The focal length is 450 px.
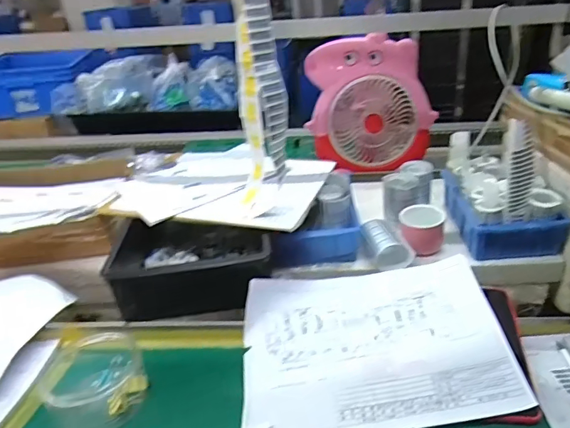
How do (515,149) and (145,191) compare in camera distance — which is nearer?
(515,149)

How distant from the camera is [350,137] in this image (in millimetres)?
912

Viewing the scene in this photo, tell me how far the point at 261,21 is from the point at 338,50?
15.69 inches

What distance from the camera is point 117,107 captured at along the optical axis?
1400mm

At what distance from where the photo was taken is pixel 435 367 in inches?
18.77

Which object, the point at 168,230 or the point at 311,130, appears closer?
the point at 168,230

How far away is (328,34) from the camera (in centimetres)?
88.1

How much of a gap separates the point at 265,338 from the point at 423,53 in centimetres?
115.8

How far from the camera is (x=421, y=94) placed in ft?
2.871

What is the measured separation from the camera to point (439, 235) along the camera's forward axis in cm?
62.6

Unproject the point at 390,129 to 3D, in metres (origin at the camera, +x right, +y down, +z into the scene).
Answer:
(0.217, -0.174, 0.906)

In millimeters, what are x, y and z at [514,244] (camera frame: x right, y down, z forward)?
(323, 43, 607)

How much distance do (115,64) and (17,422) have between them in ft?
4.015

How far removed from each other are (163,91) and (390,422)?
1.255 meters

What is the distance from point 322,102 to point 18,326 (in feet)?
2.075

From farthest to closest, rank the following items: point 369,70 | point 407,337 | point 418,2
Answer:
point 418,2 → point 369,70 → point 407,337

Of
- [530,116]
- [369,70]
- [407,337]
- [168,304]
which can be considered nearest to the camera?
[407,337]

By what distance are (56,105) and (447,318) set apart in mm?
1300

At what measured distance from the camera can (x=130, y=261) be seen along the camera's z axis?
67.6 centimetres

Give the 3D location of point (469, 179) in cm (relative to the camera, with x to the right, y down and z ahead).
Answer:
(26.9, -5.0, 63.4)

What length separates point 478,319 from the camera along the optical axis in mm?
500

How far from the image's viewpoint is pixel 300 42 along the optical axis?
89.3 cm

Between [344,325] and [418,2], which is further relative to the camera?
[418,2]
